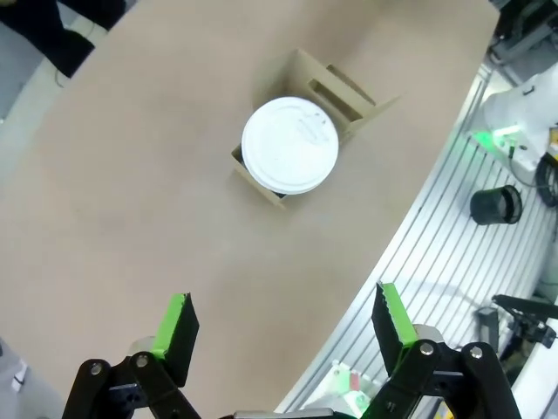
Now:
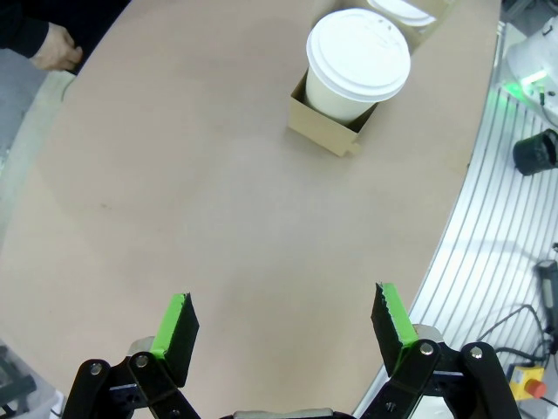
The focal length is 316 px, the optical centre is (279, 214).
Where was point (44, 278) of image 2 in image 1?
[21, 263]
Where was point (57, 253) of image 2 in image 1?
[34, 243]
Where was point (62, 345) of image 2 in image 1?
[30, 322]
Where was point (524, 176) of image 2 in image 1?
[478, 225]
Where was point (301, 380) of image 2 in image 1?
[225, 382]
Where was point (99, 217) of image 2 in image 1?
[72, 218]
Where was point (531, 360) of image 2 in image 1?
hidden
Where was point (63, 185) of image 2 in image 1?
[45, 184]
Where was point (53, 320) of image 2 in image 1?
[25, 300]
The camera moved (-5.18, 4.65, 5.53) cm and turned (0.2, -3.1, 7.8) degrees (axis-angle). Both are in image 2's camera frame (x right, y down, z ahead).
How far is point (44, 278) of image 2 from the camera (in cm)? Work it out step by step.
Match in image 1: (21, 263)
Lens distortion: too large to triangulate
Depth ≈ 38.7 cm
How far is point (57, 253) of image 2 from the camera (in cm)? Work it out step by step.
Match in image 1: (34, 243)
Lens distortion: too large to triangulate
Depth ≈ 39.0 cm
